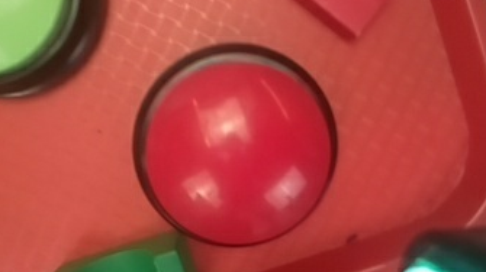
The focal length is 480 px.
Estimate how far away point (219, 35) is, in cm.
21.2
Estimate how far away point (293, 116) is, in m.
0.181
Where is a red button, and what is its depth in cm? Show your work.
Location: (235, 142)
Opposite edges: (226, 46), (245, 244)
Apparent size = √((245 - 226)² + (244 - 46)²) = 199 px
Actual size ≈ 7.8 cm
Distance from the camera = focal length × actual size / apparent size = 480 × 7.8 / 199 = 18.8 cm
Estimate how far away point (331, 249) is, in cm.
22.1
